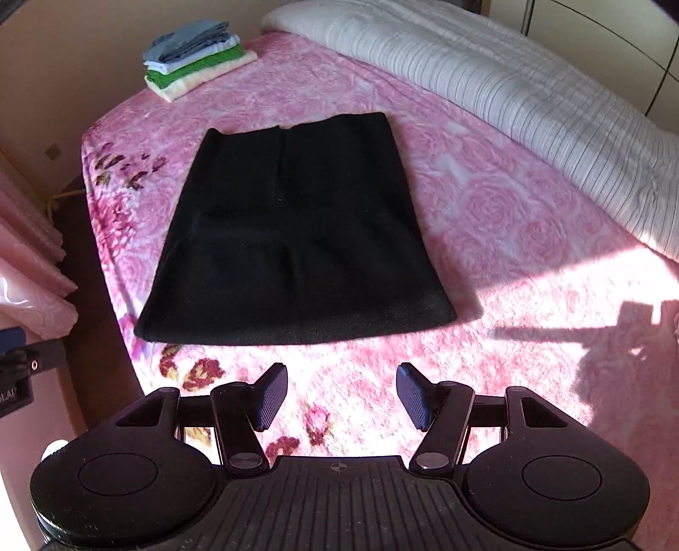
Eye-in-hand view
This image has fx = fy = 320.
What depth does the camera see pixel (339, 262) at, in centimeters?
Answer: 42.9 centimeters
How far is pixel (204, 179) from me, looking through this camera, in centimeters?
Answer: 52.5 centimeters
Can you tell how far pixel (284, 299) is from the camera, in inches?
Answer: 15.9 inches
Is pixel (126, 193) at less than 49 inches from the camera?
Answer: yes
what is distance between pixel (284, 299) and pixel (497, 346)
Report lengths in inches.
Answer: 11.4 inches
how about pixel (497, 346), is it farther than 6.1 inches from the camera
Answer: yes
